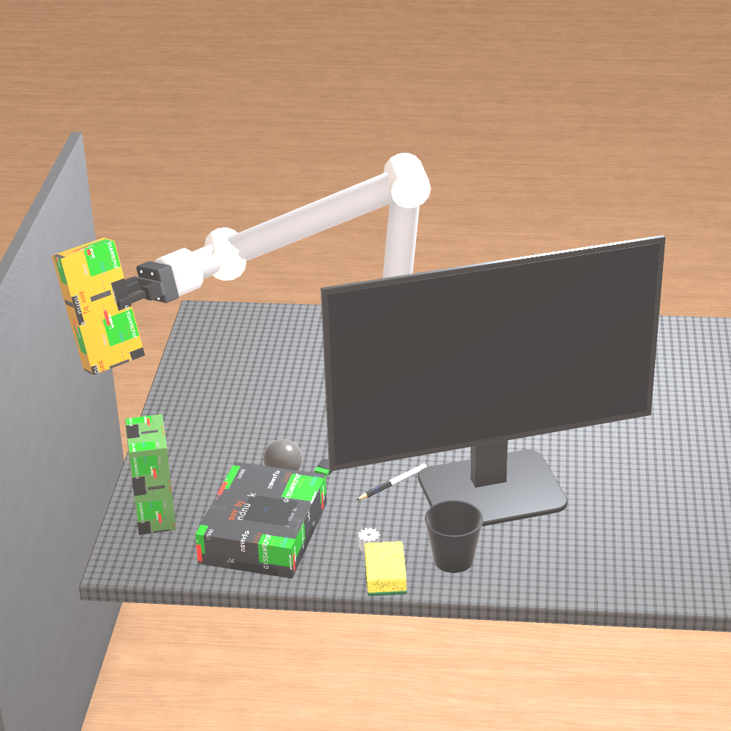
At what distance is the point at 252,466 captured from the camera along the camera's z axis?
2834 millimetres

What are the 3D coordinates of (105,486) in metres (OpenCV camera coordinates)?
(-0.529, 0.246, 3.498)

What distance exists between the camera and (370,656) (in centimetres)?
352.4

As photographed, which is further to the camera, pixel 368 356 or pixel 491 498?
pixel 491 498

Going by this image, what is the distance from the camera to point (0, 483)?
2.800 metres

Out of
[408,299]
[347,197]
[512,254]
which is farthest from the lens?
[512,254]

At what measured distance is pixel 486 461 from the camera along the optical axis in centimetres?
283.1

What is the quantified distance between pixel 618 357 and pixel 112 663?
134.8 cm

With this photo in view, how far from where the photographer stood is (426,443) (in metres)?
2.766

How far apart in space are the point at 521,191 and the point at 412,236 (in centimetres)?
244.0

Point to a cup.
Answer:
(453,534)

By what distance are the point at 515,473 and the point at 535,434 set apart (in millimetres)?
102

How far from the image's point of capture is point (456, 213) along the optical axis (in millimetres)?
5080

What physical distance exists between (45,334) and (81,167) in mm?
375

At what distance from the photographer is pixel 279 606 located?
2.669 meters

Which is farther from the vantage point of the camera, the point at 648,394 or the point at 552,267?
the point at 648,394

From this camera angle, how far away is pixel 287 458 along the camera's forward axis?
286.4 centimetres

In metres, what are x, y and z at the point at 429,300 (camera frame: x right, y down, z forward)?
(0.097, -0.100, 2.618)
